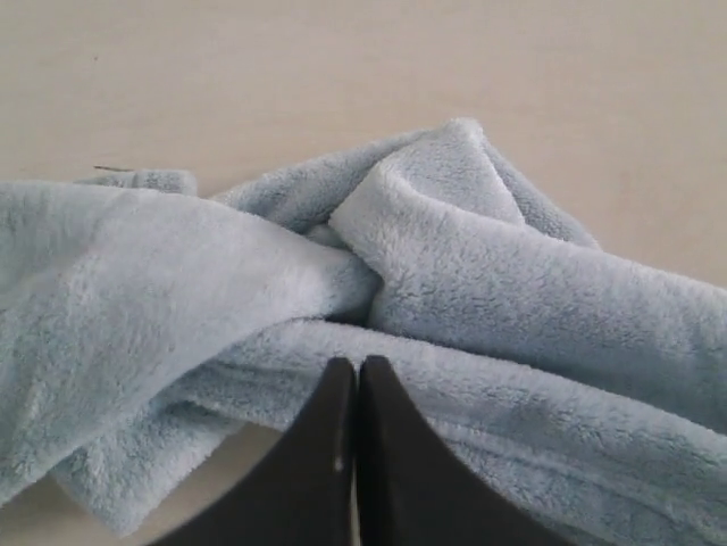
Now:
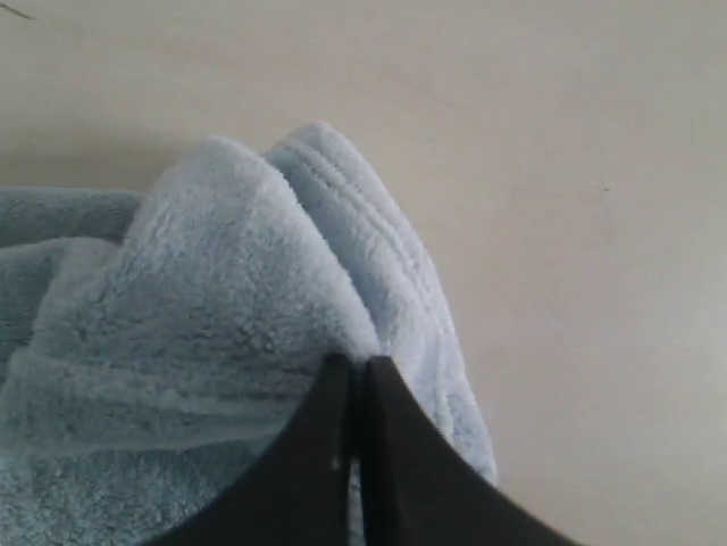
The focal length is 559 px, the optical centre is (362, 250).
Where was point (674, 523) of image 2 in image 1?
out of view
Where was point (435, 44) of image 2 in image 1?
[487, 56]
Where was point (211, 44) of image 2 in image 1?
[273, 138]
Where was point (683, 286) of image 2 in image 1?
out of view
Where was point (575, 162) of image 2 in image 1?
[683, 123]
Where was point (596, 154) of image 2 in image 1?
[707, 106]
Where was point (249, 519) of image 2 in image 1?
on the gripper
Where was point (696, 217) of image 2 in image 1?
out of view
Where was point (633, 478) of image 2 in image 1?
out of view
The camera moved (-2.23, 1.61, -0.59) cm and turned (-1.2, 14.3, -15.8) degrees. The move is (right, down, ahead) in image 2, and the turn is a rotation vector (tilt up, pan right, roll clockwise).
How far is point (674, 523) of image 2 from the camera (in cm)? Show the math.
In image 1: out of view, so can't triangulate
Estimated depth ≈ 28.3 cm
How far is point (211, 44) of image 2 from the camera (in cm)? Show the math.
In image 1: (273, 138)
Lens distortion: small
With the camera's turn undone = (273, 138) rotated by (1.2, -14.3, 15.8) degrees = (161, 76)
Disparity in x = 161 - 211 = -50 px
Pixels from centre = 161 - 362 = -201 px
Depth = (focal length × move right - pixels from centre × move ahead) / disparity = (559 × (-2.23) - (-201) × (-0.59)) / (-50) = (-1246.57 - 118.59) / (-50) = -1365.16 / (-50) = 27.3 cm
